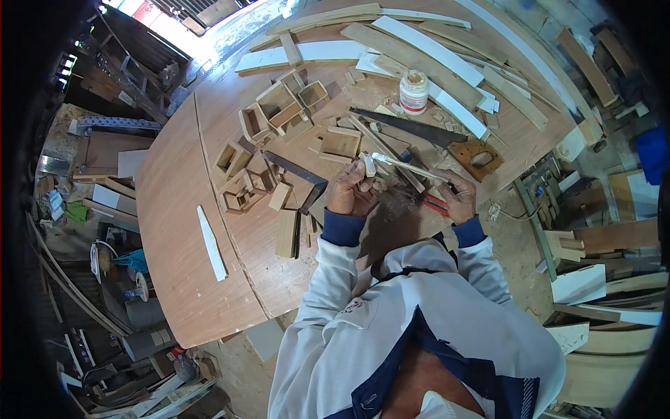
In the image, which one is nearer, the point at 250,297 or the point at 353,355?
the point at 353,355

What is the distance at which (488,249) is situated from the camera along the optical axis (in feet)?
1.178

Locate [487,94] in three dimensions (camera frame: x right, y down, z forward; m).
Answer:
(0.437, -0.380, 0.481)

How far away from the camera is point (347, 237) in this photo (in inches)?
14.66

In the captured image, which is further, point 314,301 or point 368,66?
point 368,66

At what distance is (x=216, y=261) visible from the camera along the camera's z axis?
68.3cm

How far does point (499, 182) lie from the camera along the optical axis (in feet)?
1.627

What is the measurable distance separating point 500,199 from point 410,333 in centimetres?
140.7

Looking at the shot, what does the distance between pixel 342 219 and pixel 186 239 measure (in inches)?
31.55

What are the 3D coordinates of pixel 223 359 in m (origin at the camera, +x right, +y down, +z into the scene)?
(-1.245, 1.448, 1.551)

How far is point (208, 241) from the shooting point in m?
0.700

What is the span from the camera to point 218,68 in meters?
0.805

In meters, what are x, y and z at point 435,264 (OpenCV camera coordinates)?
(0.194, 0.104, 0.431)

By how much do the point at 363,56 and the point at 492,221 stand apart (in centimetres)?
124.5

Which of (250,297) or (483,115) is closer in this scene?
(483,115)

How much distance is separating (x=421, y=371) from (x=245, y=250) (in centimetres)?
65.5

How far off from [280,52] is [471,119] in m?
0.780

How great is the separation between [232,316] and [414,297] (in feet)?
2.322

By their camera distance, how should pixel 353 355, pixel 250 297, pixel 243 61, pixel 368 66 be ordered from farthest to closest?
1. pixel 243 61
2. pixel 250 297
3. pixel 368 66
4. pixel 353 355

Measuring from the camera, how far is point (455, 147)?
1.680 feet

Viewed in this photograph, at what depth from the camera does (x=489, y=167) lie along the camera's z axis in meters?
0.496

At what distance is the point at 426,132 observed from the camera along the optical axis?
1.772 feet

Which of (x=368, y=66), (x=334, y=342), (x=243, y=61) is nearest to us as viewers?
(x=334, y=342)
